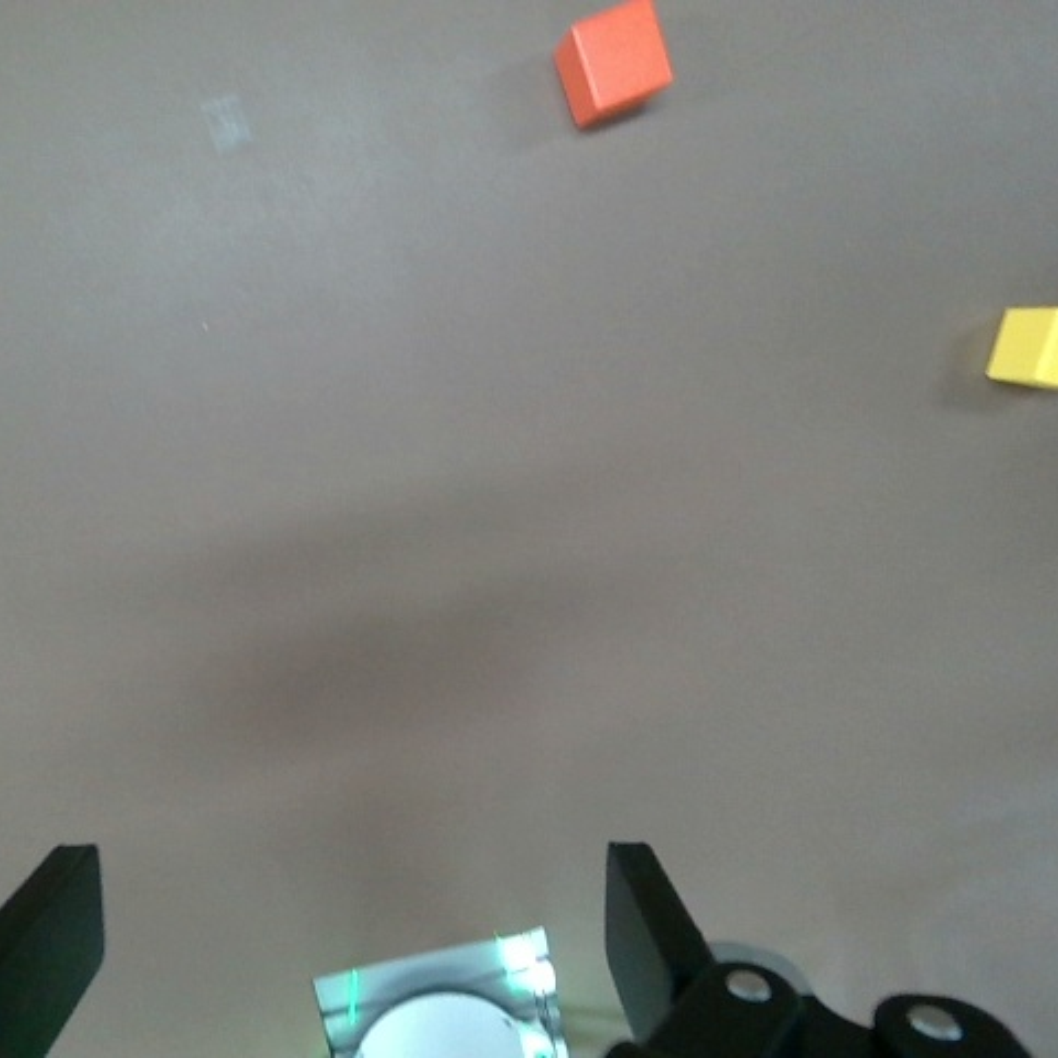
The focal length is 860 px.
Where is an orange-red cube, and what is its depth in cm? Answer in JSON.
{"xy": [613, 62], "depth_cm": 50.4}
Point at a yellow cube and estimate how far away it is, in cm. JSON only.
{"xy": [1048, 351], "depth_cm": 56.5}
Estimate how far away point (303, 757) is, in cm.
64.9
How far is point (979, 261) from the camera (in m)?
0.59
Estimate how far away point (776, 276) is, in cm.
58.7
